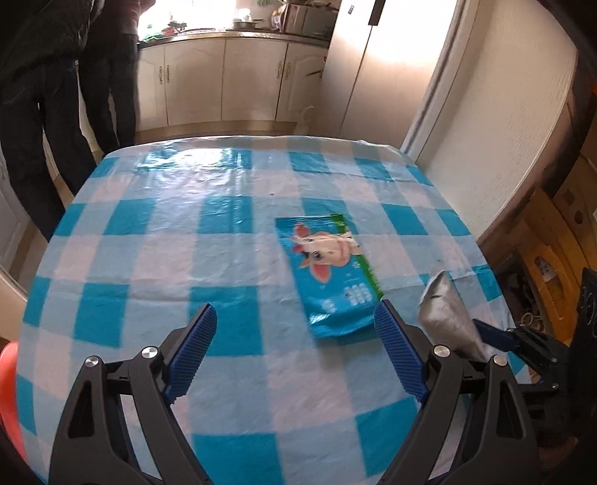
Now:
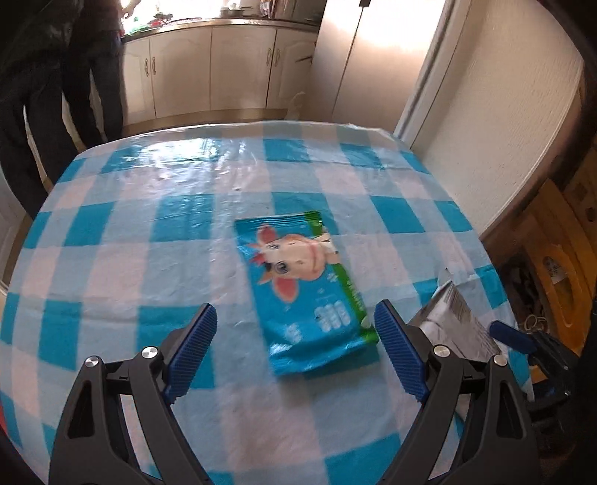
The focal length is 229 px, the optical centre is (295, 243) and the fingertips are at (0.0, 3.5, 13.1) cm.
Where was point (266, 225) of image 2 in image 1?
[301, 223]
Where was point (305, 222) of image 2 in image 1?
[331, 223]
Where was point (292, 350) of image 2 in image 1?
[328, 319]
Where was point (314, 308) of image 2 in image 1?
[343, 287]
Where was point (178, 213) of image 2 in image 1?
[221, 210]
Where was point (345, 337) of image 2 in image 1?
[369, 310]
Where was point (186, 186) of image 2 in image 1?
[225, 189]
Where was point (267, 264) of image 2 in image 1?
[305, 253]
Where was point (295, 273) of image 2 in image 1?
[327, 260]
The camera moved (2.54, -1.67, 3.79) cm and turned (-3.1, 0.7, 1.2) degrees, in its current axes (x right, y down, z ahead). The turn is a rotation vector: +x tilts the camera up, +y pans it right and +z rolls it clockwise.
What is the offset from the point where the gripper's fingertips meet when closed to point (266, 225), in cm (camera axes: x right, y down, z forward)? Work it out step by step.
Same point in image 1: (301, 223)
Lens distortion: small
Corrected for the turn = (301, 223) rotated by (3.1, -0.7, -1.2) degrees = (298, 210)
Disparity in x = 298 − 266 = 32 px
Pixels from centre = 298 − 295 = 3 px
Depth = (focal length × move right − pixels from centre × move ahead) ÷ disparity = (229 × 2.54 − 3 × 3.79) ÷ 32 = (581.66 − 11.37) ÷ 32 = 570.29 ÷ 32 = 17.8 cm
Right of the camera = (x − centre x) × depth ÷ focal length = (266 − 295) × 17.8 ÷ 229 = -2.3 cm
Down from the camera = (y − centre y) × depth ÷ focal length = (225 − 243) × 17.8 ÷ 229 = -1.4 cm
Offset = (right, down, depth) − fingertips = (-2.3, -1.4, 17.8) − (0.0, 3.5, 13.1) = (-2.3, -4.9, 4.7) cm
Is that point where the fingertips would close? no
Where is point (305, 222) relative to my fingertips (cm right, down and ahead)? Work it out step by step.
Same point in image 1: (331, 223)
Lens distortion: small
Corrected for the turn = (331, 223) rotated by (3.1, -0.7, -1.2) degrees = (328, 210)
Disparity in x = 328 − 305 = 23 px
Pixels from centre = 328 − 295 = 33 px
Depth = (focal length × move right − pixels from centre × move ahead) ÷ disparity = (229 × 2.54 − 33 × 3.79) ÷ 23 = (581.66 − 125.07) ÷ 23 = 456.59 ÷ 23 = 19.9 cm
Right of the camera = (x − centre x) × depth ÷ focal length = (305 − 295) × 19.9 ÷ 229 = 0.9 cm
Down from the camera = (y − centre y) × depth ÷ focal length = (222 − 243) × 19.9 ÷ 229 = -1.8 cm
Offset = (right, down, depth) − fingertips = (0.9, -1.8, 19.9) − (0.0, 3.5, 13.1) = (0.9, -5.3, 6.8) cm
Is that point where the fingertips would close? no
